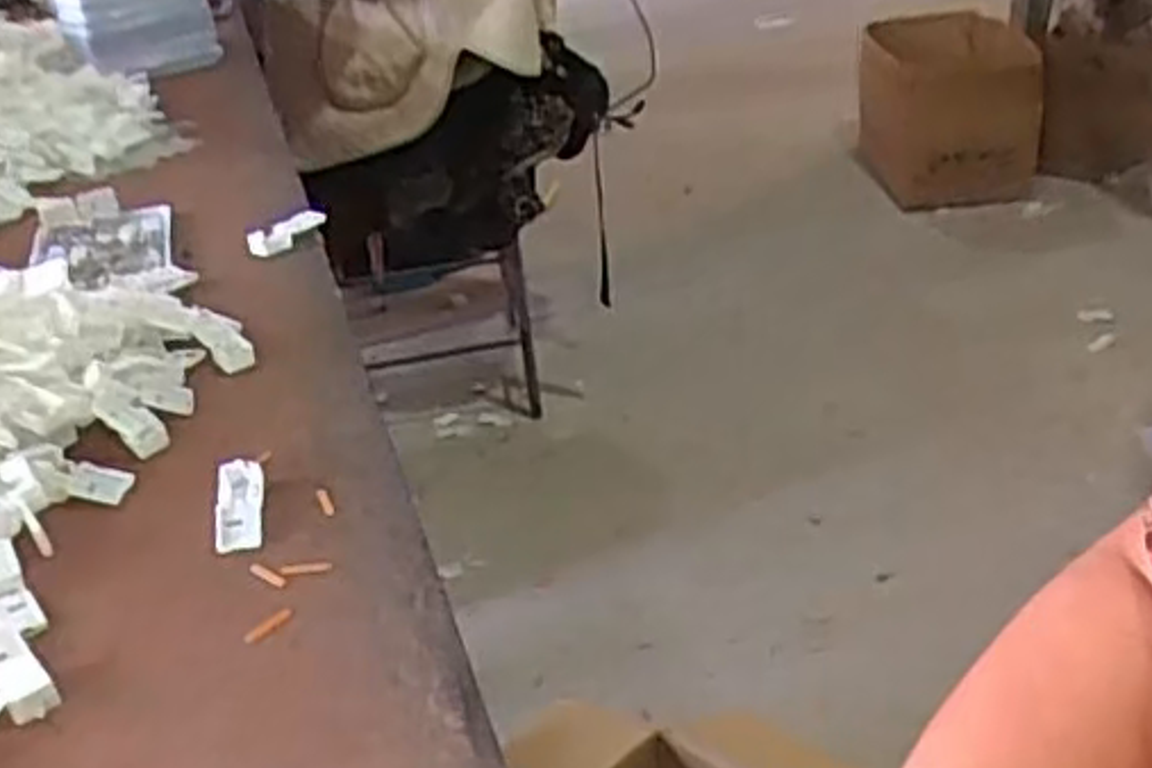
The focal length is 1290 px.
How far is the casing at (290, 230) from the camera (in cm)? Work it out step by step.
Endpoints: (248, 250), (326, 218)
Actual size ≈ 5.9 cm
Size in the image = √((326 − 248)² + (250 − 218)²) = 84 px
Distance = focal length × actual size ÷ size in the image = 1290 × 5.9 ÷ 84 = 90.6 cm
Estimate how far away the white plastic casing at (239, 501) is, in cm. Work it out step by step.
Endpoints: (239, 458), (239, 551)
Actual size ≈ 4.4 cm
Size in the image = 551 − 458 = 93 px
Distance = focal length × actual size ÷ size in the image = 1290 × 4.4 ÷ 93 = 61.0 cm
